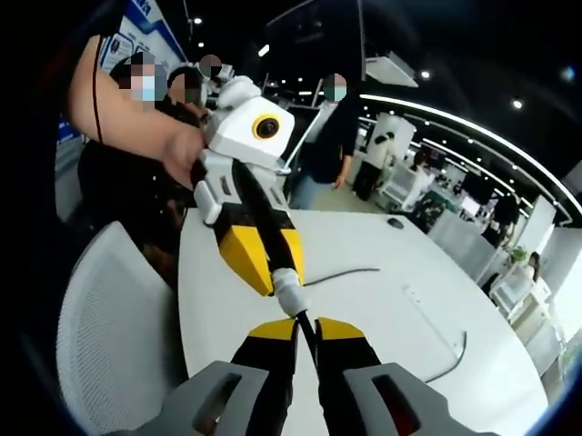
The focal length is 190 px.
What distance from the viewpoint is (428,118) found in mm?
3689

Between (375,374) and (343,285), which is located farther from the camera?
(343,285)

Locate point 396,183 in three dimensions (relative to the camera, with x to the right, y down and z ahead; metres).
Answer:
(1.407, -0.607, 2.518)

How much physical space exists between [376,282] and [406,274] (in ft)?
0.55

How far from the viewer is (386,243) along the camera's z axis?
2.370 feet

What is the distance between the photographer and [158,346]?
0.676 feet

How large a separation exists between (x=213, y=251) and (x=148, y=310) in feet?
0.72

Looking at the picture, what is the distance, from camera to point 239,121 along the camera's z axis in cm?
13.5

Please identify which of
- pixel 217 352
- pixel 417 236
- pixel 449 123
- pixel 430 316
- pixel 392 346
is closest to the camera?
pixel 217 352

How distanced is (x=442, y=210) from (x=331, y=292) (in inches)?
97.51

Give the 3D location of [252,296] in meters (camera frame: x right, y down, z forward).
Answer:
(-0.095, 0.143, 0.361)

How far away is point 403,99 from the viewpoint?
130.32 inches

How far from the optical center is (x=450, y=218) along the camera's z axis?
34.85 inches

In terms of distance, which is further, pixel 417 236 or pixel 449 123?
pixel 449 123

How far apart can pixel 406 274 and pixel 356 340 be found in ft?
2.03

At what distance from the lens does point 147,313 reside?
0.23m

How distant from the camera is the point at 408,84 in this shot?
1911 millimetres
